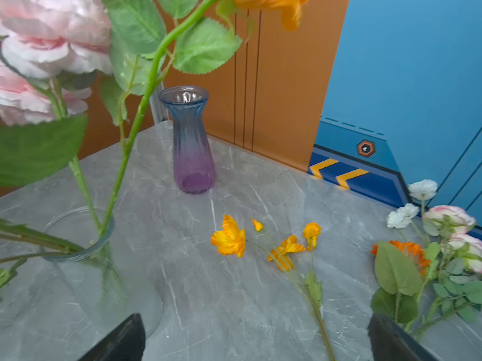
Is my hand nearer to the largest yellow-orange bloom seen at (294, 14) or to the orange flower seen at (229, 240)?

largest yellow-orange bloom

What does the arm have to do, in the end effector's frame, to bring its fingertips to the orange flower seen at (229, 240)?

36 mm to the left / 112 mm down / 200 mm forward

